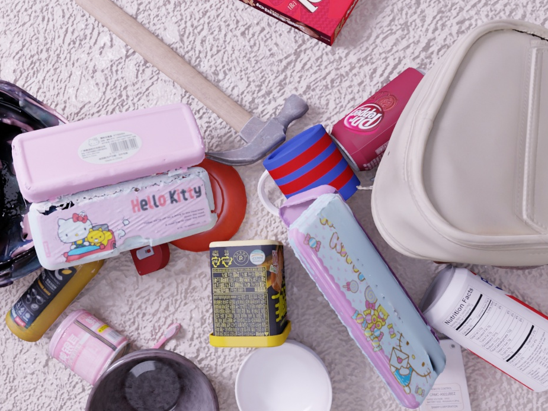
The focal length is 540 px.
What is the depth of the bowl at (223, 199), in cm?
64.5
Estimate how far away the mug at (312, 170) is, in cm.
59.7
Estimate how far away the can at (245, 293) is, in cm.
57.8
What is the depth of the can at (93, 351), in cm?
65.2
